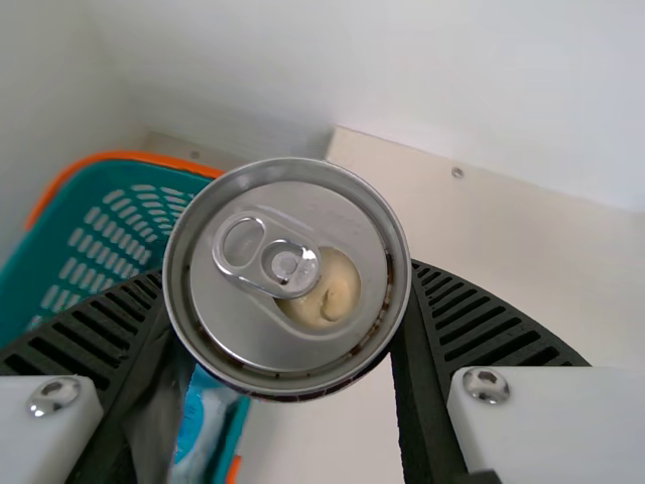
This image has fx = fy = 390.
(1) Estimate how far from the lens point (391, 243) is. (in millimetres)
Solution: Looks like 107 millimetres.
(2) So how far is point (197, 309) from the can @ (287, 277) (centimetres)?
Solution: Around 2.4 centimetres.
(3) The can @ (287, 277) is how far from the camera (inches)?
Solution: It's 3.9 inches away.
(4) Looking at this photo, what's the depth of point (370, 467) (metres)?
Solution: Maybe 0.384 metres.
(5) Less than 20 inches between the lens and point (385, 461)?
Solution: Yes
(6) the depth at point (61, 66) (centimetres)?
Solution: Depth: 46.3 centimetres.
